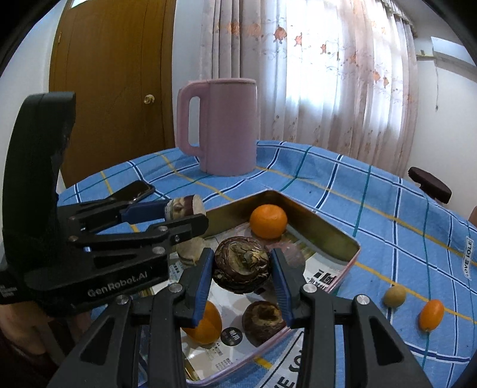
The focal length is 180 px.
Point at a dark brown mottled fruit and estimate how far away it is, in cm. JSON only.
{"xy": [241, 263], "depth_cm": 10.4}
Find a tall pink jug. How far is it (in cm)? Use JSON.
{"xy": [226, 150], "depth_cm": 37.3}
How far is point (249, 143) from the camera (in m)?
0.384
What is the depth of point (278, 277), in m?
0.092
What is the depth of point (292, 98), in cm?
95.0
